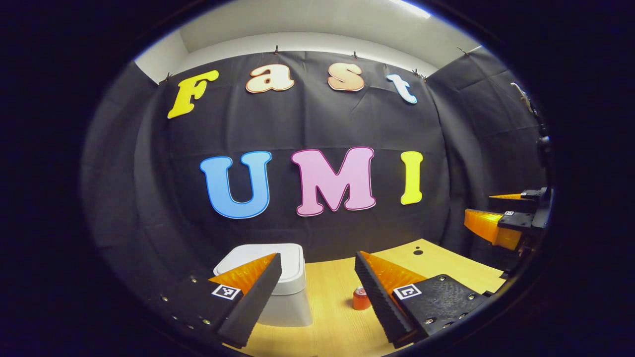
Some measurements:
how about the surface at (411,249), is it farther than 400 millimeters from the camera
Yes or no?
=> Yes.
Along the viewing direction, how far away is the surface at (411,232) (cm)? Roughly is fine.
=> 74 centimeters from the camera.
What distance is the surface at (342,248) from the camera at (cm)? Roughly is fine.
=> That's 71 centimeters.
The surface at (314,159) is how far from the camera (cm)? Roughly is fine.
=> 65 centimeters or so.
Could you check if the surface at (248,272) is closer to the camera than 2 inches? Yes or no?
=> No.
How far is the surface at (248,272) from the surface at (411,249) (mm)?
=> Approximately 895 millimeters.
